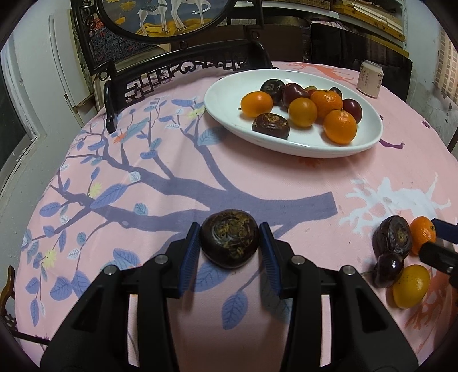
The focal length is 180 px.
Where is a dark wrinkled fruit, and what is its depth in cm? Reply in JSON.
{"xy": [229, 234], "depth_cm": 10.3}
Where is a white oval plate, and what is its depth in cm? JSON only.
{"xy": [221, 100], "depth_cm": 23.6}
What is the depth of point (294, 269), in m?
0.072
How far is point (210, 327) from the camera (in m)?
0.085
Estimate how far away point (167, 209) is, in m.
0.148
